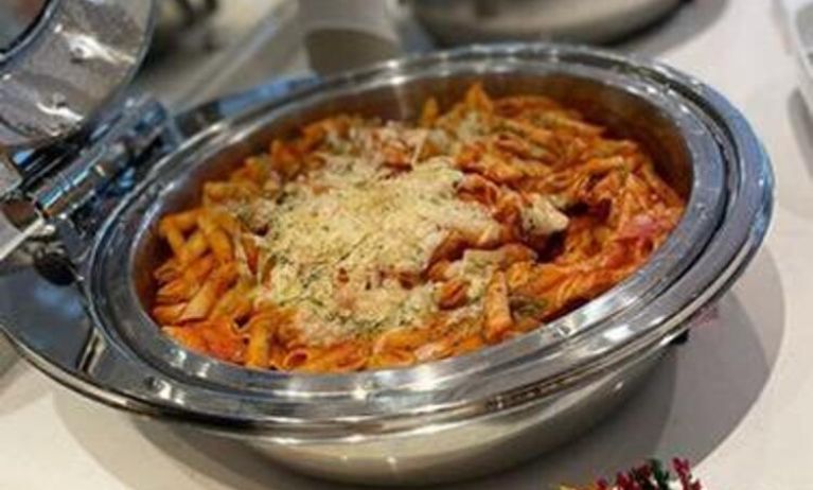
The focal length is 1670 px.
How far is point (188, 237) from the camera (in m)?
1.201
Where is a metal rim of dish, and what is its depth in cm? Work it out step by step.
Pixel: (457, 373)
Edges: (70, 384), (770, 193)
Span in the image = √((770 - 70)² + (384 - 193)²) = 726 px
Actual span ≈ 42.7 cm
Depth = focal length × actual span / span in the image = 1670 × 42.7 / 726 = 98.2 cm
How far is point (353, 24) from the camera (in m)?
1.445
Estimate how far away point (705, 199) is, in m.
1.060
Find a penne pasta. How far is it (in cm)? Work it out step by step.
Pixel: (408, 237)
Edges: (154, 287), (667, 186)
Span in the image = √((667 - 154)² + (287 - 186)²) = 523 px
Actual span ≈ 35.4 cm
Depth = focal length × actual span / span in the image = 1670 × 35.4 / 523 = 113.0 cm
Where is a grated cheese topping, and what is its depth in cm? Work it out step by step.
Pixel: (364, 244)
Edges: (260, 299), (461, 178)
Span in the image = √((461 - 260)² + (299 - 178)²) = 235 px
Actual span ≈ 15.8 cm
Depth = focal length × actual span / span in the image = 1670 × 15.8 / 235 = 112.3 cm
